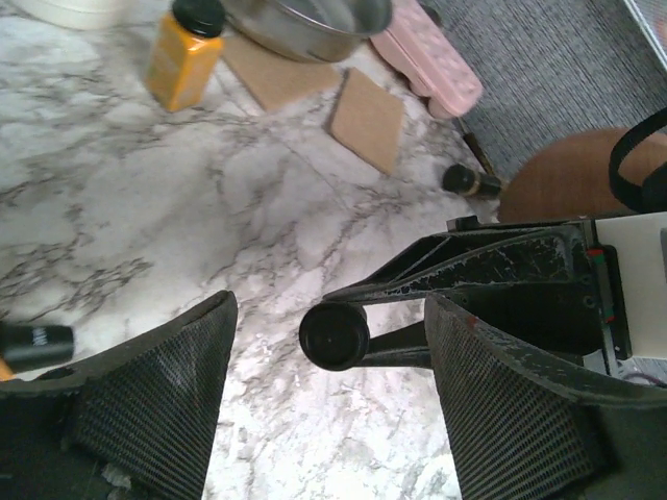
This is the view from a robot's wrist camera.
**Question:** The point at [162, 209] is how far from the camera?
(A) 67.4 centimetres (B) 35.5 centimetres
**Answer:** B

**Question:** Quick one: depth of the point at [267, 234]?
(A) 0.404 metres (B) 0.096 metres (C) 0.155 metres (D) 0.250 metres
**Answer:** A

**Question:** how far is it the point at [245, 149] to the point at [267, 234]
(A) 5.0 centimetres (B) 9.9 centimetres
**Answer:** B

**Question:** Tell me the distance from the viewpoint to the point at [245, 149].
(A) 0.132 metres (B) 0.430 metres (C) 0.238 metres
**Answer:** B

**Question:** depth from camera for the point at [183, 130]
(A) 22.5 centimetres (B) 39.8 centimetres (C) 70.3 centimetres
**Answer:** B

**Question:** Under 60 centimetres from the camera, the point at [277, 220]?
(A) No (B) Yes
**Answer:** B

